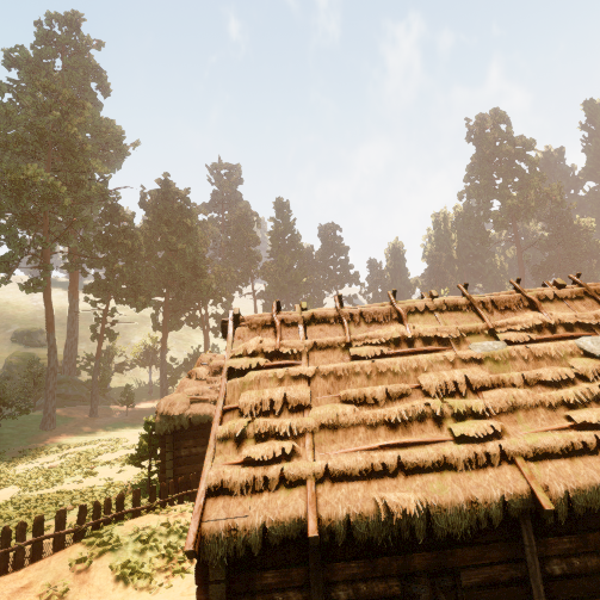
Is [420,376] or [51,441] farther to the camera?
[51,441]

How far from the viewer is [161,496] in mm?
15356

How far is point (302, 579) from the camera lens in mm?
7015

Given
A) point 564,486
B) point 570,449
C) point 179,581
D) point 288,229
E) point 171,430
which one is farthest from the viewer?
point 288,229

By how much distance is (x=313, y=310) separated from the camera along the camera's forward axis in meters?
11.5

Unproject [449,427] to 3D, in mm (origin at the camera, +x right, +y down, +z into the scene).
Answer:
(3237, 2759, 8074)

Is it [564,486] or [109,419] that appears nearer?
[564,486]

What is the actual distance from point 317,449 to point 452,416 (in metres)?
3.04

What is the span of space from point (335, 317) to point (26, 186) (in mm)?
38829

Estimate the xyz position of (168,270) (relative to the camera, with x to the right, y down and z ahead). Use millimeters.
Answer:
(-15692, -3597, 47242)

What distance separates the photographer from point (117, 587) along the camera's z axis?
37.9 ft

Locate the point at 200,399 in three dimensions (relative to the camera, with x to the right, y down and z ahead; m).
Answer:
(-4.56, 4.63, 18.22)

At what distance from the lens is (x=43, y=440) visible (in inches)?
1343

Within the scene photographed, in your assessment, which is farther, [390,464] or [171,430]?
[171,430]

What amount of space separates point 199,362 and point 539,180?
75.8m

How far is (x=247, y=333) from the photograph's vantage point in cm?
1136

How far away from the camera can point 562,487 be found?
6734 mm

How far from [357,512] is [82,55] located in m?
82.4

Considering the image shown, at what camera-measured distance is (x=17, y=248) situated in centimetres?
3501

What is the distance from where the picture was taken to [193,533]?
22.1ft

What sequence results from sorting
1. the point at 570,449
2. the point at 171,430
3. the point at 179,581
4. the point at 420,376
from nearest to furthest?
the point at 570,449
the point at 420,376
the point at 179,581
the point at 171,430

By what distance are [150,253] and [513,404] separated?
165ft

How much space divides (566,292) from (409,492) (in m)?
8.31
